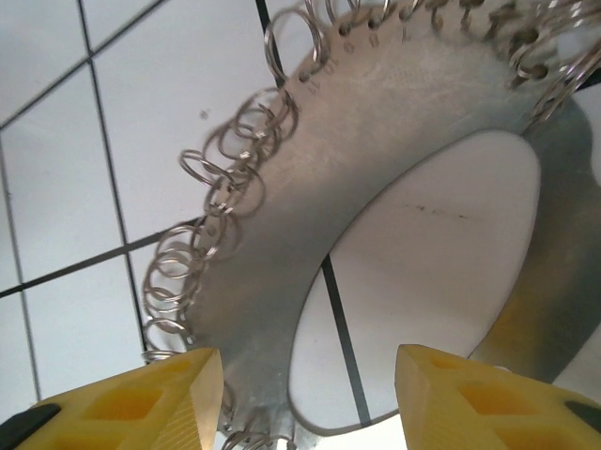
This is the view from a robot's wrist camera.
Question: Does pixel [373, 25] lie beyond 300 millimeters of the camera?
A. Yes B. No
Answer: B

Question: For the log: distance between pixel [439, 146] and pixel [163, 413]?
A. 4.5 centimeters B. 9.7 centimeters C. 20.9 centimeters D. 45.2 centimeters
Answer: B

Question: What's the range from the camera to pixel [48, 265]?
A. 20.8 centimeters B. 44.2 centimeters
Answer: A

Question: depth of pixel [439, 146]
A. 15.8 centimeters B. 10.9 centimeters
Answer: B

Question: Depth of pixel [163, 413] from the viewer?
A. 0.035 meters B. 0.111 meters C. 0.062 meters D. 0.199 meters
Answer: C

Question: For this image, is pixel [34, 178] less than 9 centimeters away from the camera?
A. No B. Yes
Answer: A

